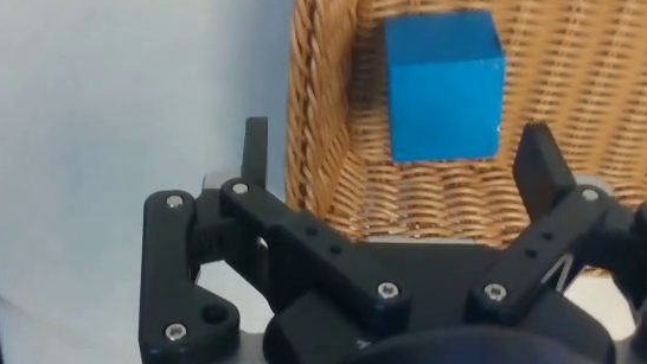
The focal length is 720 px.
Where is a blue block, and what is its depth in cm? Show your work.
Position in the image: (447, 61)
Endpoints: (443, 14), (450, 159)
Apparent size = √((450 - 443)² + (159 - 14)²) = 145 px
Physical size ≈ 6.8 cm
Depth = focal length × physical size / apparent size = 720 × 6.8 / 145 = 33.8 cm
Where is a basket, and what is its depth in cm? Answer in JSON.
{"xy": [581, 5], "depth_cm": 34.3}
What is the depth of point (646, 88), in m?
0.369
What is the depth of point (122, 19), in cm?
37.0
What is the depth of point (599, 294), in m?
0.481
